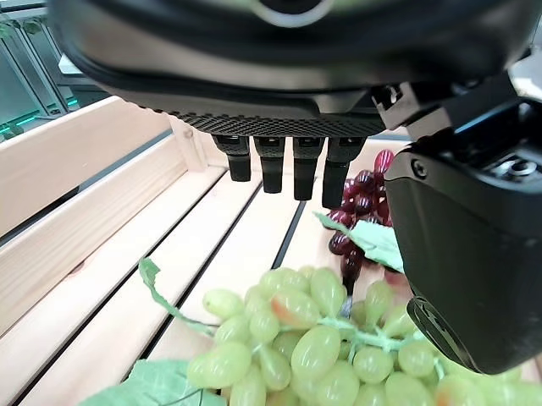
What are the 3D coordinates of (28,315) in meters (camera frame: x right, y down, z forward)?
(-0.240, 0.097, 0.240)

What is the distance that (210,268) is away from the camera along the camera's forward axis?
25.8 centimetres

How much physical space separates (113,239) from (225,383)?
0.244m

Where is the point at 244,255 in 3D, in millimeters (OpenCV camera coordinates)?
(-41, 44, 267)

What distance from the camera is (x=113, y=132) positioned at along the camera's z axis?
12.34 inches

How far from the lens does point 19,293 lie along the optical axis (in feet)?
0.770

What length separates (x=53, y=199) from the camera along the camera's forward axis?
263 millimetres

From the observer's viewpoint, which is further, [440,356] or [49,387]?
[49,387]

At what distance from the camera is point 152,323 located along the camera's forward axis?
224 millimetres

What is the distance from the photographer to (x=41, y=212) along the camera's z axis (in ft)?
0.831

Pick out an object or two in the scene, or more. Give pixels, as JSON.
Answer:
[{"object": "green grapes", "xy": [322, 347]}]

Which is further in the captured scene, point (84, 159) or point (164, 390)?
point (84, 159)

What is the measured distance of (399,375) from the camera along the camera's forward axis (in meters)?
0.142

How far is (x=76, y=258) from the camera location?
28.0 cm

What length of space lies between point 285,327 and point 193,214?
211mm

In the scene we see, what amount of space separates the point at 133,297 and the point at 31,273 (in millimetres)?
100

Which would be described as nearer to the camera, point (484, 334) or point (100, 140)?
point (484, 334)

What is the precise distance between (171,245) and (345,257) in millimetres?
189
